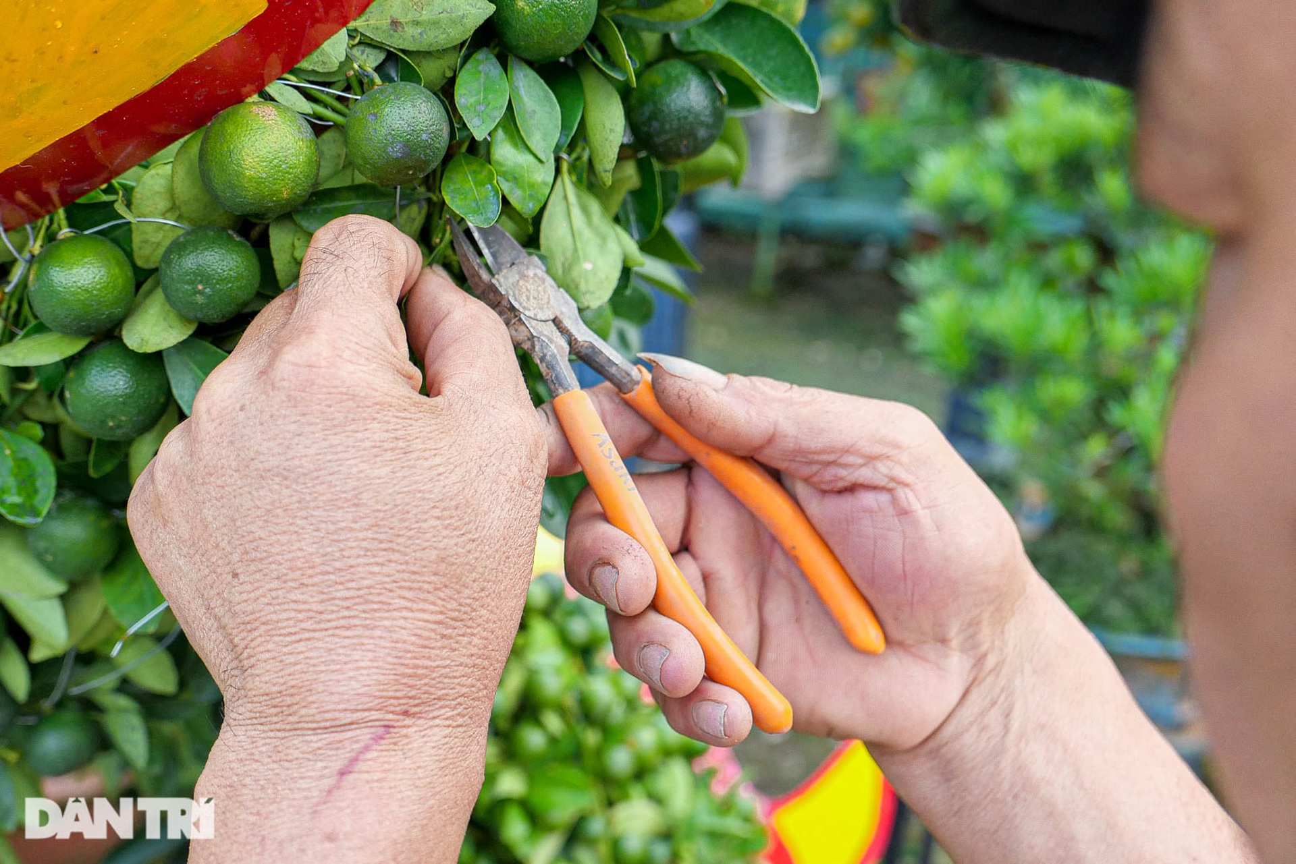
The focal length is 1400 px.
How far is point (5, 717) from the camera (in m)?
0.45
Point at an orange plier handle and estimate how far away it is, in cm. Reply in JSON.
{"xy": [663, 561], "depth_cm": 41.6}
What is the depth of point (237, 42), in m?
0.35
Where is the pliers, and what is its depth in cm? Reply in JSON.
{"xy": [613, 483], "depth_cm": 41.0}
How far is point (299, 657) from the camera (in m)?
0.33
